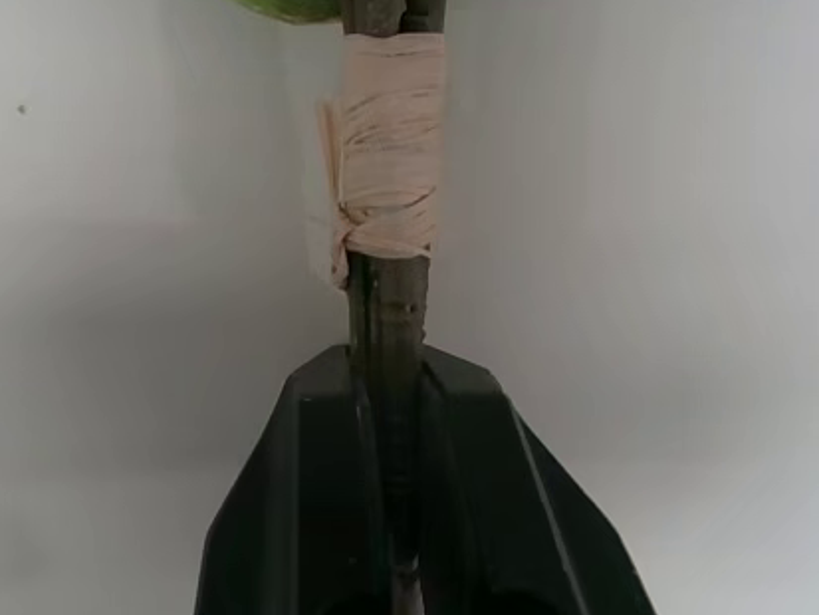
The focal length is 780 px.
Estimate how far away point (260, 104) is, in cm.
10.5
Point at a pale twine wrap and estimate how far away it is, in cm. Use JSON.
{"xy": [383, 127], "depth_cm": 8.3}
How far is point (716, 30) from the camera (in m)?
0.11
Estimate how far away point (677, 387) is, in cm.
11.6
